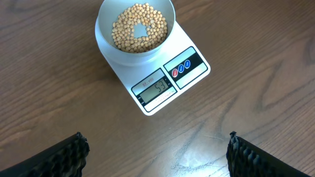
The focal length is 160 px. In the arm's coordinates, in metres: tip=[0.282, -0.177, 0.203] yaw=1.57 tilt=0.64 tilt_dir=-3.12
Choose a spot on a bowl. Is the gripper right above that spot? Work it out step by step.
Bowl: pixel (140, 30)
Spot straight below the gripper: (159, 126)
Offset right in the image ≈ -0.035 m
Offset up in the image ≈ 0.168 m
Image right, in the arm's axes = (cos(yaw), sin(yaw)) = (cos(1.57), sin(1.57)) = (0.001, 1.000)
Image up, in the arm's axes = (-sin(yaw), cos(yaw)) = (-1.000, 0.001)
Move = offset right · image right + offset up · image up = -0.035 · (0.001, 1.000) + 0.168 · (-1.000, 0.001) = (-0.168, -0.035) m
Target = tip + move = (0.282, -0.177) + (-0.168, -0.035) = (0.114, -0.212) m
Length of the move = √((-0.168)² + (-0.035)²) = 0.172 m
Lined up (within 0.02 m)? 0.172 ≥ 0.02, so no
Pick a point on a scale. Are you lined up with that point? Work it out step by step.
Scale: pixel (125, 74)
Spot straight below the gripper: (159, 126)
Offset right in the image ≈ -0.062 m
Offset up in the image ≈ 0.094 m
Image right, in the arm's axes = (cos(yaw), sin(yaw)) = (cos(1.57), sin(1.57)) = (0.001, 1.000)
Image up, in the arm's axes = (-sin(yaw), cos(yaw)) = (-1.000, 0.001)
Move = offset right · image right + offset up · image up = -0.062 · (0.001, 1.000) + 0.094 · (-1.000, 0.001) = (-0.094, -0.062) m
Target = tip + move = (0.282, -0.177) + (-0.094, -0.062) = (0.188, -0.239) m
Length of the move = √((-0.094)² + (-0.062)²) = 0.113 m
Lined up (within 0.02 m)? 0.113 ≥ 0.02, so no
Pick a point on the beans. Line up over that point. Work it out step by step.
Beans: pixel (125, 34)
Spot straight below the gripper: (159, 126)
Offset right in the image ≈ -0.060 m
Offset up in the image ≈ 0.159 m
Image right, in the arm's axes = (cos(yaw), sin(yaw)) = (cos(1.57), sin(1.57)) = (0.001, 1.000)
Image up, in the arm's axes = (-sin(yaw), cos(yaw)) = (-1.000, 0.001)
Move = offset right · image right + offset up · image up = -0.060 · (0.001, 1.000) + 0.159 · (-1.000, 0.001) = (-0.159, -0.060) m
Target = tip + move = (0.282, -0.177) + (-0.159, -0.060) = (0.123, -0.237) m
Length of the move = √((-0.159)² + (-0.060)²) = 0.170 m
Lined up to begin with (within 0.02 m)? 0.170 ≥ 0.02, so no
